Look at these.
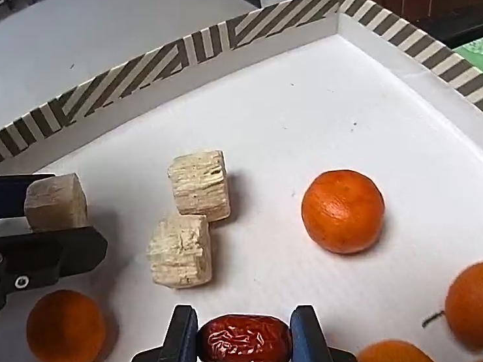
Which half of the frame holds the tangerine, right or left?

Right.

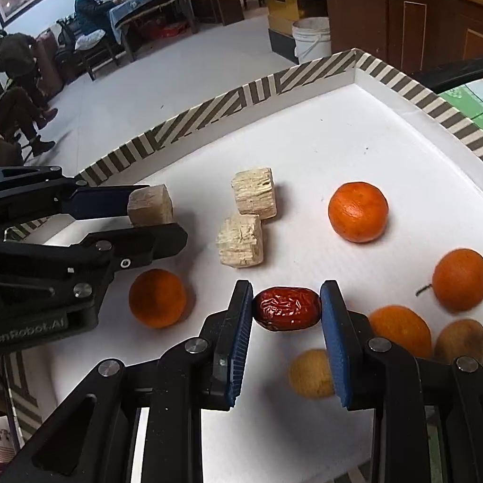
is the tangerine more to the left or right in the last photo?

Right.

